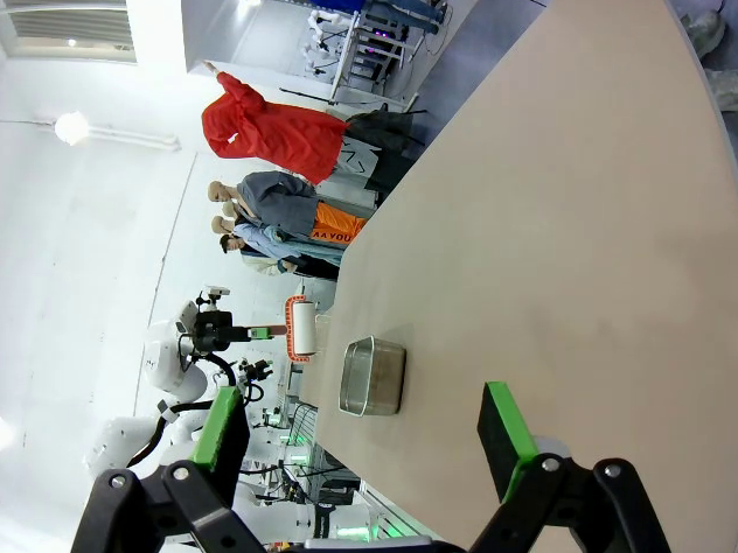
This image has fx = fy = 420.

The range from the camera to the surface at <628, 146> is 0.3 m.
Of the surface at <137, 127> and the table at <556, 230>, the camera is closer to the table at <556, 230>.
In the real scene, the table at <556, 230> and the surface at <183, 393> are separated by 0.8 m, point to point.
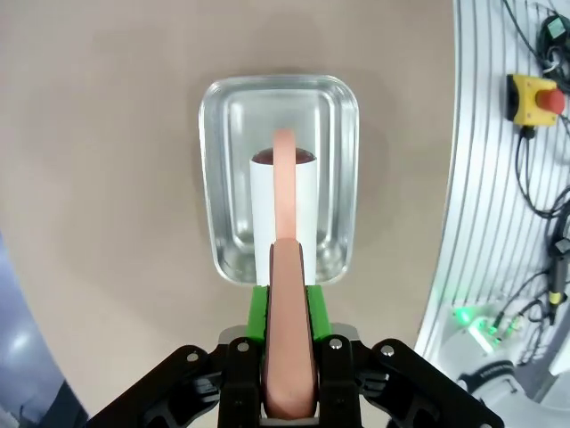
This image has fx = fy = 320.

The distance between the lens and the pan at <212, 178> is 0.3 m.
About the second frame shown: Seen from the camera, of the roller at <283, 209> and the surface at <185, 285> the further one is the surface at <185, 285>.
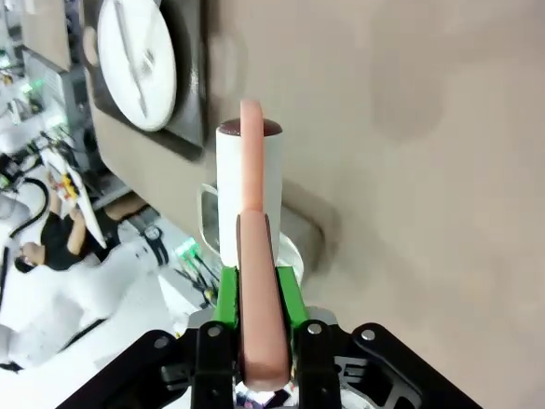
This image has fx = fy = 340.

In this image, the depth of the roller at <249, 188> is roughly 0.2 m.
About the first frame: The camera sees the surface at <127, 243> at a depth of 4.2 m.
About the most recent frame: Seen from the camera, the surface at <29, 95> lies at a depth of 2.0 m.
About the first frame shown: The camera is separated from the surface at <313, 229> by 3.6 m.
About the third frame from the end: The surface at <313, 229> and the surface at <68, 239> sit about 2.9 m from each other.
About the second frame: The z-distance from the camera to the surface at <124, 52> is 0.3 m.
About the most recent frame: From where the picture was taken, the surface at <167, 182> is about 0.6 m away.
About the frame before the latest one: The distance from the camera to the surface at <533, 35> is 0.4 m.
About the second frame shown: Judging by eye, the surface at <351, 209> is 0.3 m from the camera.
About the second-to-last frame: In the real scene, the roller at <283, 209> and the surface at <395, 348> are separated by 0.1 m, point to point.
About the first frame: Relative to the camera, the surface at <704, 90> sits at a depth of 0.2 m.
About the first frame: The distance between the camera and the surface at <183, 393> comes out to 0.9 m.
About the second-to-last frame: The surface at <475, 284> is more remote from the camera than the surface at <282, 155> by 0.4 m.
